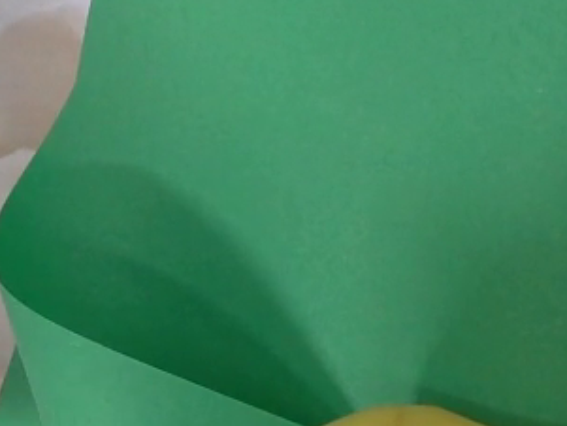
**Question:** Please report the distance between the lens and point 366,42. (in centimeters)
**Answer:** 9.5 centimeters

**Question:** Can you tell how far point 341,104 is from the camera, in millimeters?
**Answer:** 97 millimeters

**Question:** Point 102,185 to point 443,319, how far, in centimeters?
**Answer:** 6.3 centimeters

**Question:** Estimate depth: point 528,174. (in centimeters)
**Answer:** 8.3 centimeters

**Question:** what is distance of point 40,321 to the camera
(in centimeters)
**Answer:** 13.6 centimeters

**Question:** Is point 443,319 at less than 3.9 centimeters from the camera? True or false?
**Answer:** false

